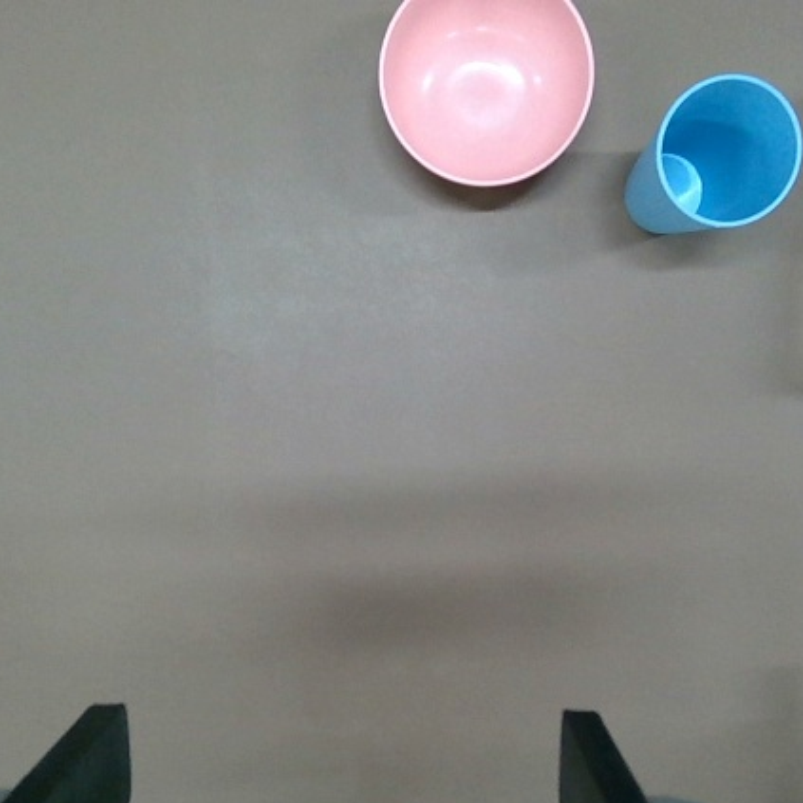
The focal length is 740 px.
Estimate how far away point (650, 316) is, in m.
0.531
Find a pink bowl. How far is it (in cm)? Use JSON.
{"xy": [485, 80], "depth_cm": 50.0}
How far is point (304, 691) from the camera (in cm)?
56.6
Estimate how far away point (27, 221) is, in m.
0.522
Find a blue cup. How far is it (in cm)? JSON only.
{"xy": [722, 160], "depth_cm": 48.2}
